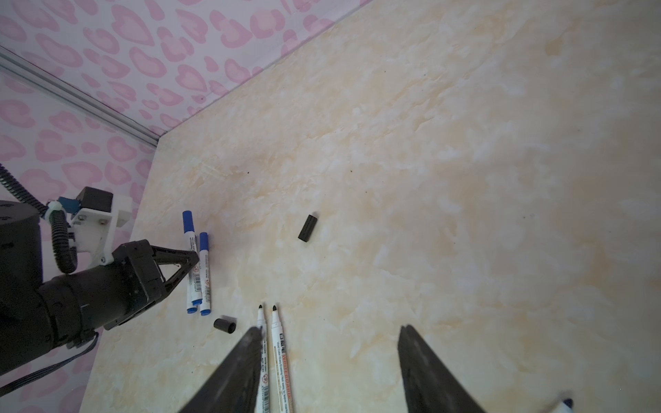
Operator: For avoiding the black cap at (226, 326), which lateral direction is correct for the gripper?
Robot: right
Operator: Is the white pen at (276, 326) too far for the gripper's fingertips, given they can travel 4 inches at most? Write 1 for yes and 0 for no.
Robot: 1
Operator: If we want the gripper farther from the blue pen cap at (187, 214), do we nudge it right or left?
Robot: right
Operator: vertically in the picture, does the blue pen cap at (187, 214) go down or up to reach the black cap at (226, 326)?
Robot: down
